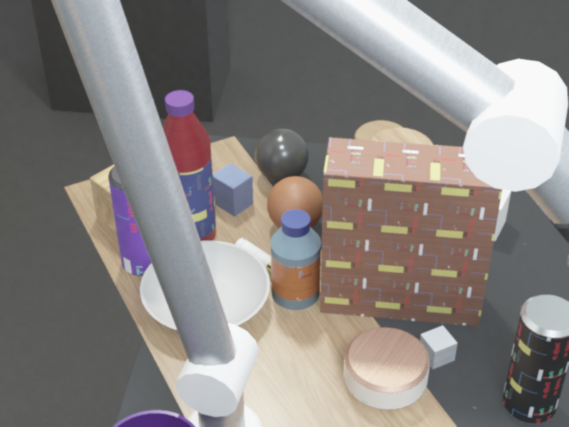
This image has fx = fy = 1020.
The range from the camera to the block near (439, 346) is 1.04 m.
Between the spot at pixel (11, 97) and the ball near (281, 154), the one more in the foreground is the ball near (281, 154).
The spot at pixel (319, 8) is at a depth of 0.60 m.
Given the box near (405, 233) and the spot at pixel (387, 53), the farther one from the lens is the box near (405, 233).
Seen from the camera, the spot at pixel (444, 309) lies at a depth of 1.09 m.
